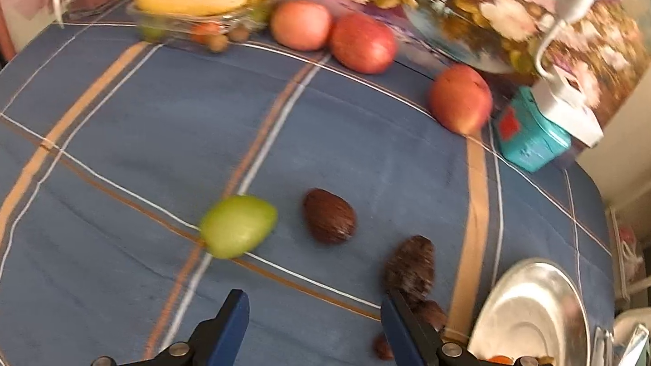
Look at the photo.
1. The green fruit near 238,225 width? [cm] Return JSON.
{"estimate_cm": 5.0}
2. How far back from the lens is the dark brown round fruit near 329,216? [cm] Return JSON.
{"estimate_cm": 18.3}
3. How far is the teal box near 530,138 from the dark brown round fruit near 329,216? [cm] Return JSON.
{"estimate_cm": 26.9}
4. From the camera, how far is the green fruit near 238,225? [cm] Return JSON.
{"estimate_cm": 16.5}
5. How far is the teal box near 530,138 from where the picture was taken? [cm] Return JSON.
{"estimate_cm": 24.2}
